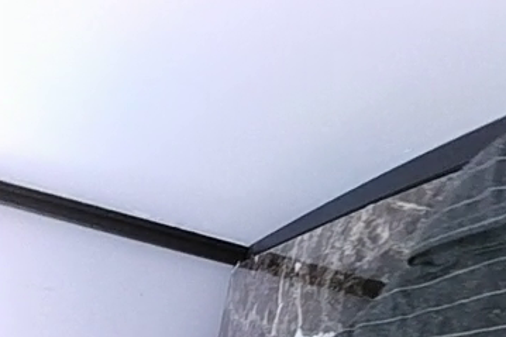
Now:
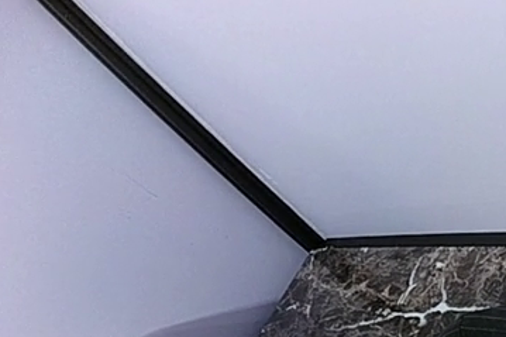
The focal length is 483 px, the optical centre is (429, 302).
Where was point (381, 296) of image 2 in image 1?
[263, 326]
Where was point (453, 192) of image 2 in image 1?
[264, 162]
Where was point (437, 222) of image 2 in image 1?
[296, 198]
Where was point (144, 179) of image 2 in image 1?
[34, 279]
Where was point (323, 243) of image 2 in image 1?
[247, 252]
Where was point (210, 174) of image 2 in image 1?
[98, 237]
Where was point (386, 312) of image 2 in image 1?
out of view
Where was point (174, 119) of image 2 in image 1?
[31, 205]
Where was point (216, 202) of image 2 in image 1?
[116, 263]
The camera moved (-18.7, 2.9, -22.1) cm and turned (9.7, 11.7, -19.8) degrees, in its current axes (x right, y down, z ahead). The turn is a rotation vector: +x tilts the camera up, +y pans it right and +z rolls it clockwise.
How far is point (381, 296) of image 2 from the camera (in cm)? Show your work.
Match in image 1: (263, 326)
Lens distortion: too large to triangulate
Estimated depth: about 60.5 cm
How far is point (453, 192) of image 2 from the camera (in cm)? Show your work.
Match in image 1: (264, 162)
Lens distortion: too large to triangulate
Estimated depth: about 55.2 cm
